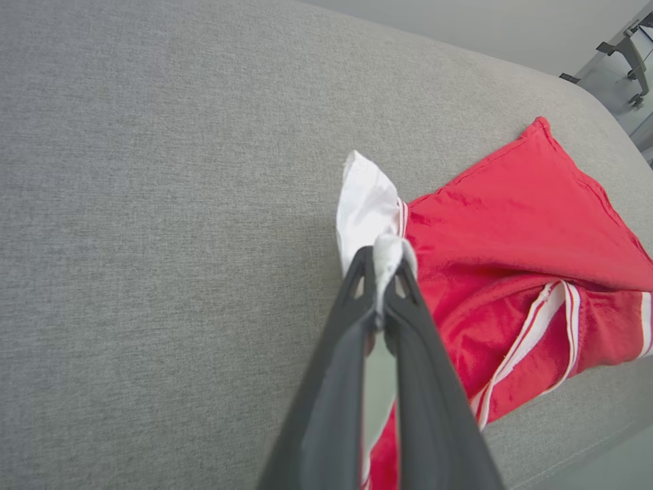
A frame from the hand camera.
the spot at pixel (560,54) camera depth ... 648 millimetres
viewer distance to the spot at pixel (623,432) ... 240 millimetres
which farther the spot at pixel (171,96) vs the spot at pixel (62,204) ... the spot at pixel (171,96)
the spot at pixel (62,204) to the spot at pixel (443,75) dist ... 370 millimetres
